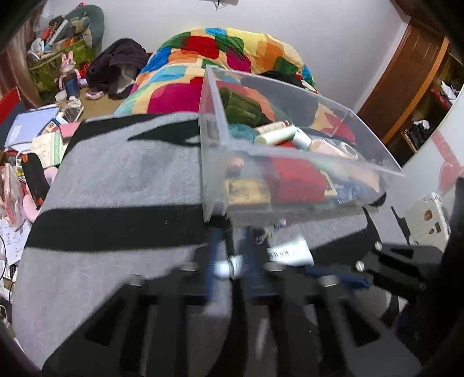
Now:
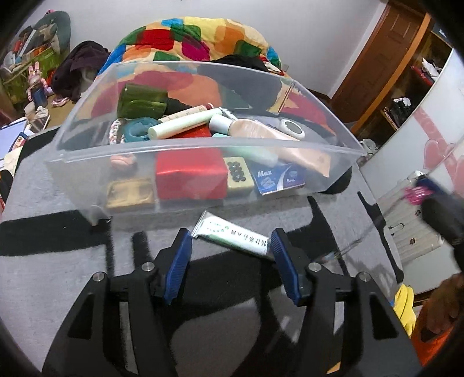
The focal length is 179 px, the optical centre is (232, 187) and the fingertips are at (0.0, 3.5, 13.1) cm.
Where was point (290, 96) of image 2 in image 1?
[344, 122]
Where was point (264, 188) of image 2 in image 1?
[340, 198]
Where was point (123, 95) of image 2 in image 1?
[226, 99]
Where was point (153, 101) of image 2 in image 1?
[245, 110]
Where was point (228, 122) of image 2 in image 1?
[308, 140]
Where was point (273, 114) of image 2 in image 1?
[327, 135]
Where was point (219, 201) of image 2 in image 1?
[312, 206]
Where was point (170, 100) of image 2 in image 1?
[259, 112]
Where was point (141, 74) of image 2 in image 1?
[228, 82]
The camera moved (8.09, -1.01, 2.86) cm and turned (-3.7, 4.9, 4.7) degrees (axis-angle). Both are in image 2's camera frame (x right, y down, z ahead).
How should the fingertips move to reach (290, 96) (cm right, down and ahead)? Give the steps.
Match in image 1: (344, 122)
Lens distortion: too large to triangulate
Estimated depth ≈ 23.9 cm
Right of the camera ≈ 8.9 cm
Down from the camera ≈ -13.9 cm
Offset = (right, down, depth) - fingertips = (8.9, -13.9, 23.9) - (0.0, 3.5, 13.1) = (8.9, -17.4, 10.8) cm
Between the fingers? no
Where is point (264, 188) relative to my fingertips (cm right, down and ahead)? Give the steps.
Match in image 1: (340, 198)
Lens distortion: too large to triangulate
Estimated depth ≈ 14.4 cm
Right of the camera = (x - centre x) · depth / focal length = (264 - 232) · 14.4 / 179 = 2.6 cm
Down from the camera = (y - centre y) · depth / focal length = (188 - 187) · 14.4 / 179 = 0.1 cm
Offset = (right, down, depth) - fingertips = (2.6, 0.1, 14.4) - (0.0, 3.5, 13.1) = (2.6, -3.4, 1.3) cm
Between the fingers? no
